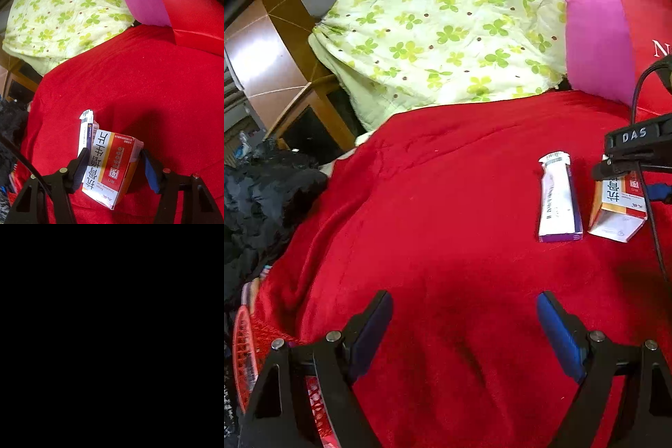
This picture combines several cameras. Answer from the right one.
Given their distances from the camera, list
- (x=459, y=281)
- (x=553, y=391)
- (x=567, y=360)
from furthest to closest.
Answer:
(x=459, y=281) → (x=553, y=391) → (x=567, y=360)

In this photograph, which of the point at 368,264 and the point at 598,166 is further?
the point at 368,264

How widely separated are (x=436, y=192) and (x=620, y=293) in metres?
0.32

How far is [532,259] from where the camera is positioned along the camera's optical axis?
0.21 meters

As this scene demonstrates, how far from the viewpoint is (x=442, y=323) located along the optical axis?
0.21m

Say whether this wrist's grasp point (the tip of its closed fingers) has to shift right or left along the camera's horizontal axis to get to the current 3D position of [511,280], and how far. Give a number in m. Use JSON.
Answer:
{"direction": "right", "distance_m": 0.057}

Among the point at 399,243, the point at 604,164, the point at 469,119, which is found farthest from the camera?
the point at 469,119

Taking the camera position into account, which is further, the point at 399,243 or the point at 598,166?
the point at 399,243

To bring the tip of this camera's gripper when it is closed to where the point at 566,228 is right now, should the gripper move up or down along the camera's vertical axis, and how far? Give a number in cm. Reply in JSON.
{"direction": "up", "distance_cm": 3.9}

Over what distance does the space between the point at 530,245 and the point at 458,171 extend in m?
0.22

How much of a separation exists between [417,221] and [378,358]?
215 millimetres

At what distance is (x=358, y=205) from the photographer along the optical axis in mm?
491

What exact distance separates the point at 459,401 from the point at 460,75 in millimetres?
911

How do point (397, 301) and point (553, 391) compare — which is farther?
point (397, 301)

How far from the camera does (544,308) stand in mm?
98

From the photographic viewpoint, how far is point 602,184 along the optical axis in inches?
6.41

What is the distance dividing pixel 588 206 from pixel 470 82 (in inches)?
26.78

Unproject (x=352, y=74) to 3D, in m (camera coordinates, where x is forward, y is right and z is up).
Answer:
(0.733, -0.456, 0.701)

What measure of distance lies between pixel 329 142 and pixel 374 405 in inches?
39.17

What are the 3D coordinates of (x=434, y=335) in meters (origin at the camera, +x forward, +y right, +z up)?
(0.203, -0.016, -0.118)

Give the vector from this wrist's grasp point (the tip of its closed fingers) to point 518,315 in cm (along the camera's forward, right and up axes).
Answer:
(5.3, 5.7, -4.4)

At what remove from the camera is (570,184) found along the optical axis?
21.7cm

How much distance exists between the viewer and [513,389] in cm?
13.7

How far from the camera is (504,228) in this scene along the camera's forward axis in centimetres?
25.7

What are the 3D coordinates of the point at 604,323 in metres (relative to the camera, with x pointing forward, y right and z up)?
(0.131, 0.135, -0.085)

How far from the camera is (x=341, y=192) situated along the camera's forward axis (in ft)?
1.71

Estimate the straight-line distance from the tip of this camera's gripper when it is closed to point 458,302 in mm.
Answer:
100
